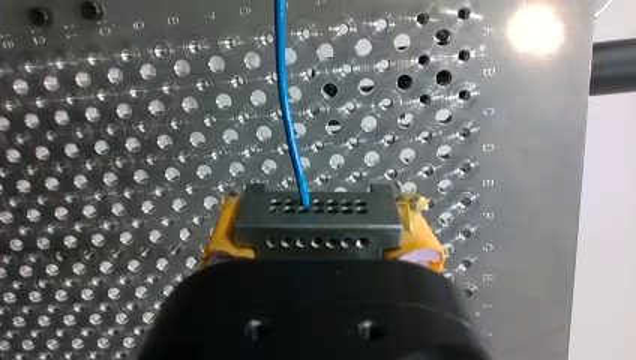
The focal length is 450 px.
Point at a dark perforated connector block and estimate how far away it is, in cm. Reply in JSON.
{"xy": [347, 228], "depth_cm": 11.1}
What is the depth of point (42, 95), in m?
0.265
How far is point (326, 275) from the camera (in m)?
0.084
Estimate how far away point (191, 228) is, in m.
0.284
